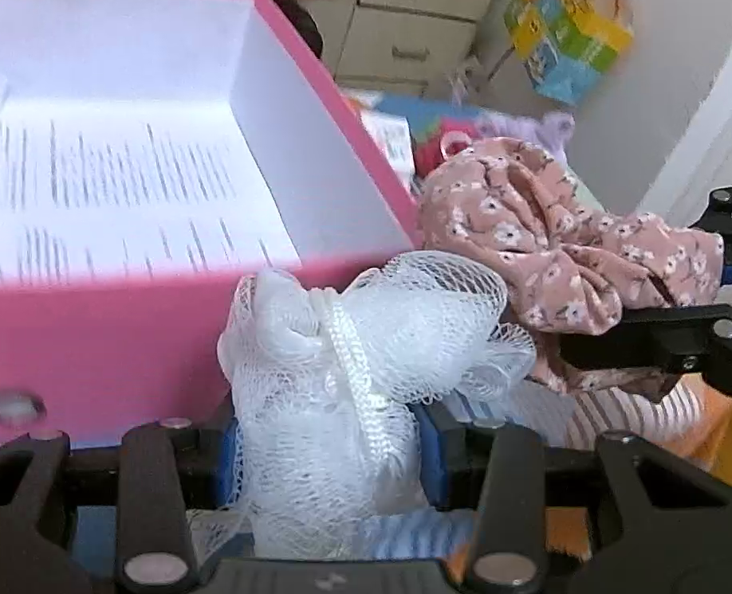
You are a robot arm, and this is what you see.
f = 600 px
For the surface at [726, 37] and the surface at [91, 169], how much farther from the camera is the first? Roughly is fine.
Answer: About 40cm further away.
Quick one: depth of the surface at [45, 518]? Roughly is fine.
Answer: 7cm.
Under 56cm from the camera, the surface at [285, 189]? True or false?
Answer: true
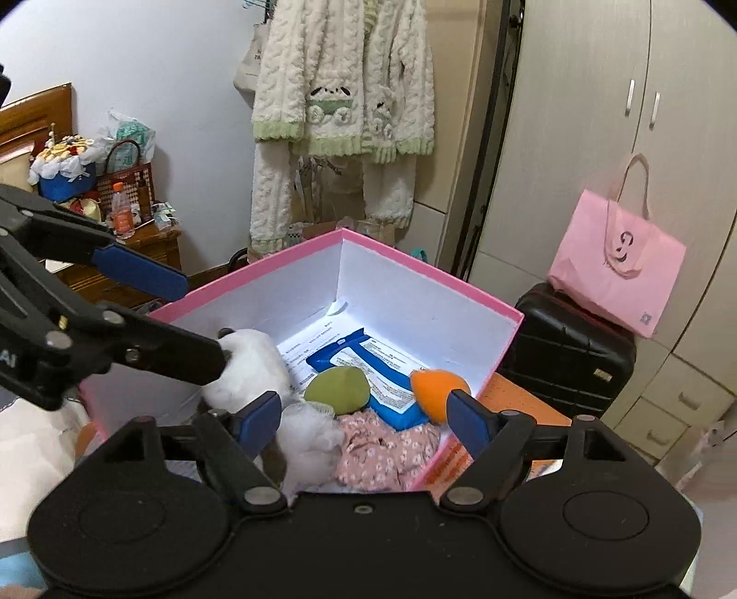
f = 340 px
For the surface at [254, 288] and the surface at [312, 407], how much farther from the camera is the first? Roughly is fine.
Answer: About 5cm further away.
Quick one: depth of the surface at [226, 433]? Roughly is fine.
Answer: 9cm.
Under 48cm from the camera, the surface at [520, 235]? True or false?
Answer: false
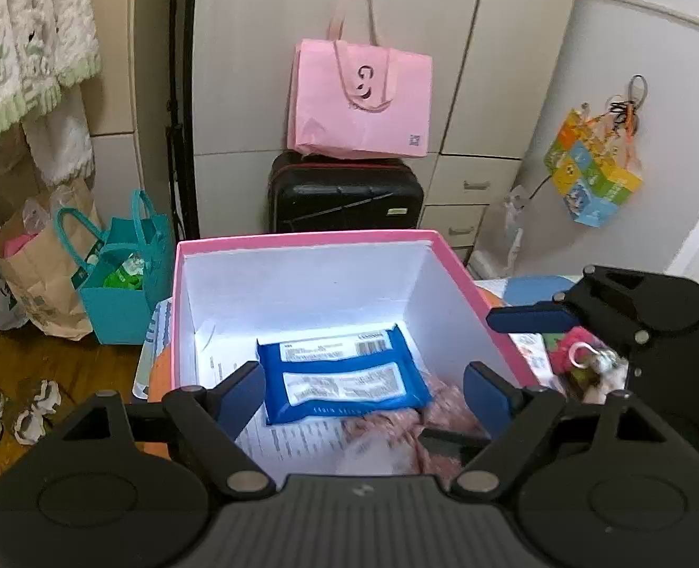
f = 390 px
For the surface at [472, 251] and the surface at [688, 340], how much farther from the camera is the first? Roughly is fine.
Answer: About 131cm further away.
Quick one: depth of the surface at [302, 491]? Roughly is fine.
Answer: 6cm.
Under 47cm from the camera, the surface at [250, 318]? True or false?
Answer: true
